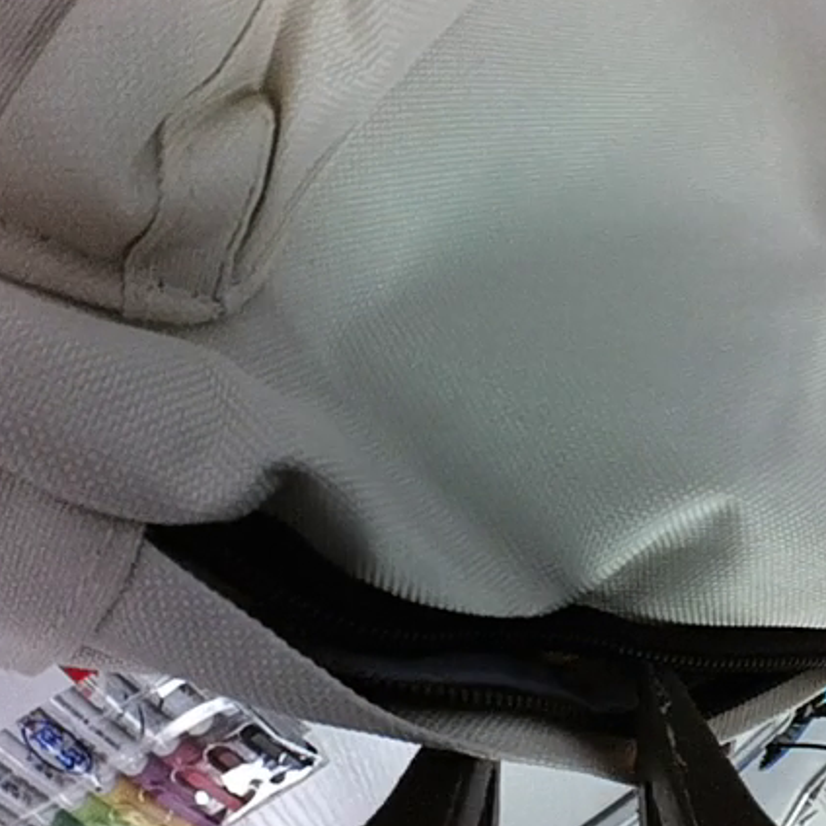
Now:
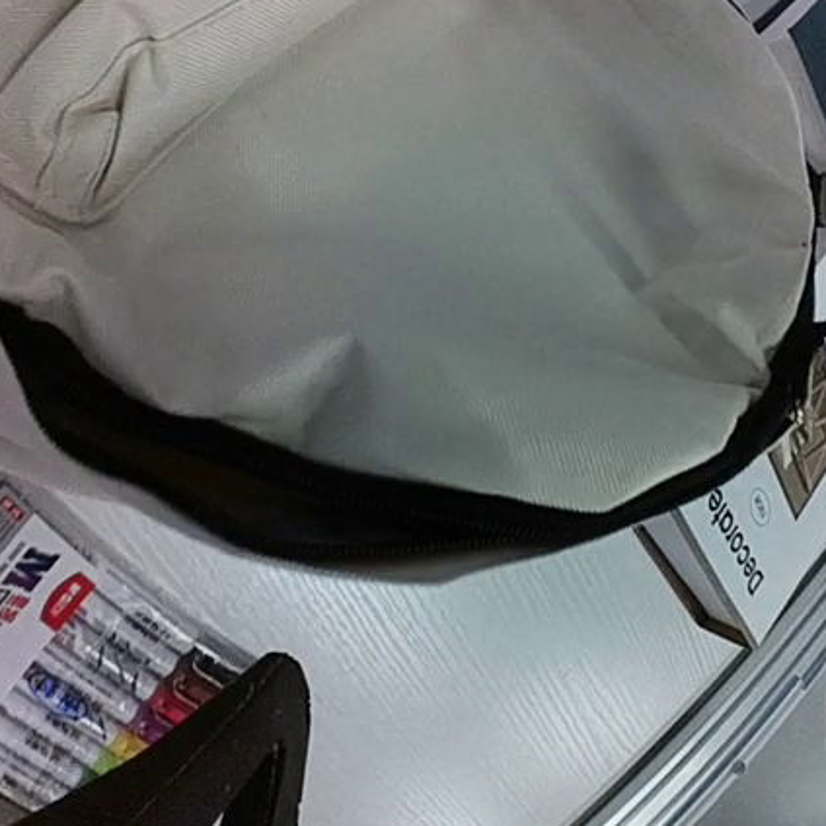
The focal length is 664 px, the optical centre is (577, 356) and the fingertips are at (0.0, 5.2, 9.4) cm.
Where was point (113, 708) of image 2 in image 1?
[120, 761]
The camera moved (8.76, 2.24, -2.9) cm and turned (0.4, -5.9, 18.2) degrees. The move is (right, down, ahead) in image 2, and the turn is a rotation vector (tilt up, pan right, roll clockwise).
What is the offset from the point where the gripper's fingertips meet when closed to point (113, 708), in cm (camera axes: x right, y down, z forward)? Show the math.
Same point in image 1: (120, 761)
Lens distortion: too large to triangulate
Estimated depth: about 16.5 cm
Right of the camera: about -15.7 cm
Down from the camera: about 11.9 cm
From the fingertips = (right, down, depth) - fingertips = (-15.7, 11.9, 16.5) - (0.0, 5.2, 9.4) = (-15.7, 6.7, 7.1) cm
Would closing now pinch that exact spot? no
